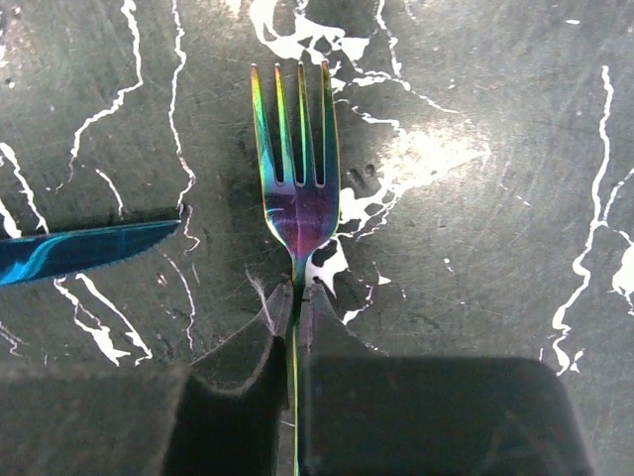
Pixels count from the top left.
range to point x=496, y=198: 133 mm
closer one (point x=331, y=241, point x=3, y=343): point x=331, y=241
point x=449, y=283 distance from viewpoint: 148 mm
